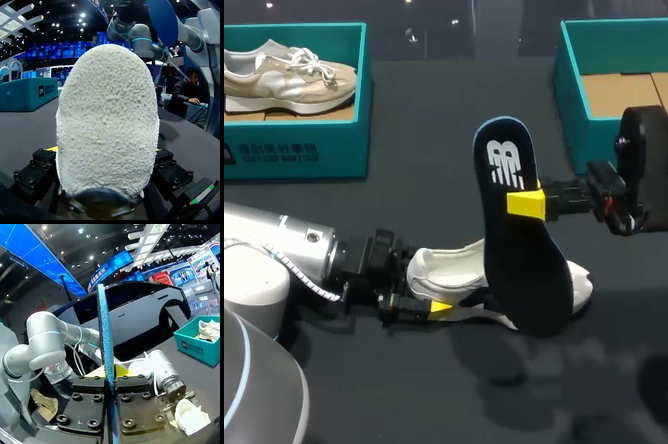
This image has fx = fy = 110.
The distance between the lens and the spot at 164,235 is 14ft.
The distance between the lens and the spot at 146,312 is 9ft.
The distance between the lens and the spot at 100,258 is 19ft.
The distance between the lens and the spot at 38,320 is 1ft.
